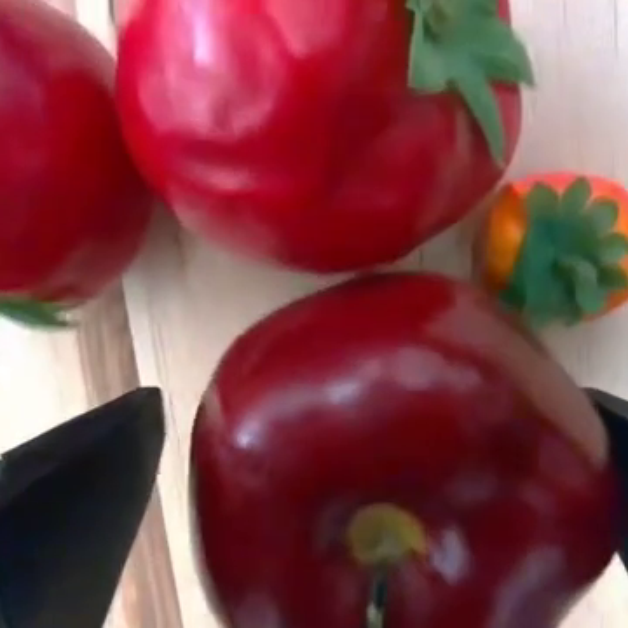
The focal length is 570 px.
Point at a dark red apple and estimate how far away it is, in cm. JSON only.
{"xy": [398, 454], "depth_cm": 7.4}
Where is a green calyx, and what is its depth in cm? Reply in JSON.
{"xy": [566, 245], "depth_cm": 11.1}
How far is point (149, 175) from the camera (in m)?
0.088
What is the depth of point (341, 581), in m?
0.076
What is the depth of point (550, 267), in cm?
11.2
